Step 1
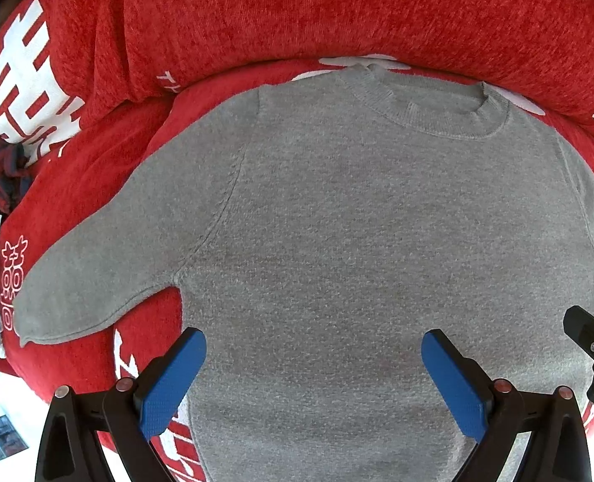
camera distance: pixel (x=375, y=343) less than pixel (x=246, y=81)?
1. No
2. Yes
2
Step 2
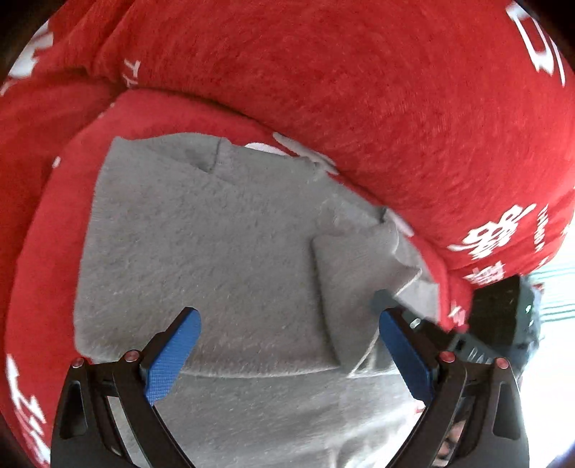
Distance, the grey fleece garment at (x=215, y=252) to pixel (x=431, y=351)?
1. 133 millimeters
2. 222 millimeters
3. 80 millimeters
1
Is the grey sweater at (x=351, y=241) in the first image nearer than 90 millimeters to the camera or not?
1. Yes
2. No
2
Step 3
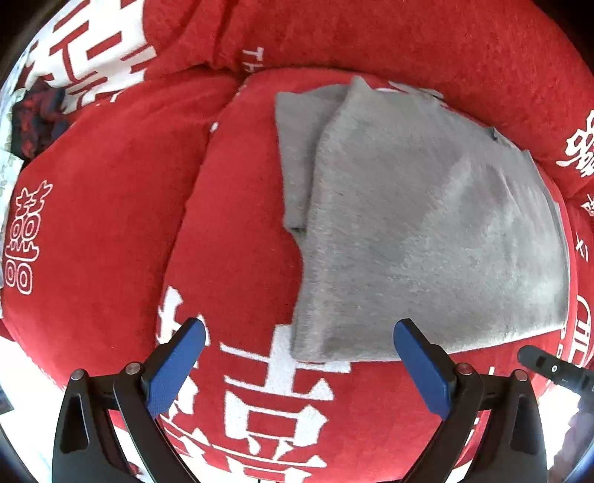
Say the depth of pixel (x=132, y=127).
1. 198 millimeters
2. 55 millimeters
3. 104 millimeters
1
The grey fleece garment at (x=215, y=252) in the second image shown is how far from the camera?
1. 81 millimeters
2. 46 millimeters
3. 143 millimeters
3
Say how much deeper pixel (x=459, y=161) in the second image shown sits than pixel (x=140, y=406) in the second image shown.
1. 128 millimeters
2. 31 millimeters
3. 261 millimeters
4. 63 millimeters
1
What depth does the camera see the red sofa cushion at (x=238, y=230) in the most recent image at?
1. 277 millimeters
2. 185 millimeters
2
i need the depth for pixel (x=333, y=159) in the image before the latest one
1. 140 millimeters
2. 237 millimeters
2
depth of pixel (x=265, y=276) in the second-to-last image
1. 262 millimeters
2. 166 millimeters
2
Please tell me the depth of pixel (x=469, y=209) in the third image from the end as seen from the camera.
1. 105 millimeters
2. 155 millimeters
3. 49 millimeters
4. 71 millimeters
2
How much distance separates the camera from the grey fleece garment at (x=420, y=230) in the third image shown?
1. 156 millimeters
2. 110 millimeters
1
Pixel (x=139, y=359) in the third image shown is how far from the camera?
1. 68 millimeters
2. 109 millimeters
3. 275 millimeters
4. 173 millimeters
4
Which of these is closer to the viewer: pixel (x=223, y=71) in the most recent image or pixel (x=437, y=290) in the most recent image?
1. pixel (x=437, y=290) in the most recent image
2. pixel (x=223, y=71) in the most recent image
1
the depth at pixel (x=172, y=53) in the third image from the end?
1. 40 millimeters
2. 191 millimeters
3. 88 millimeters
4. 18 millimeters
2
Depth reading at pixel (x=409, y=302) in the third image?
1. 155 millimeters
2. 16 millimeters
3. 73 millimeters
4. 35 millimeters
1
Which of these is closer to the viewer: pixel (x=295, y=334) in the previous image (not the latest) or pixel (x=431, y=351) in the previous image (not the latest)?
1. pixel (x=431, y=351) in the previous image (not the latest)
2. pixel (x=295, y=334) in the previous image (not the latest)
1
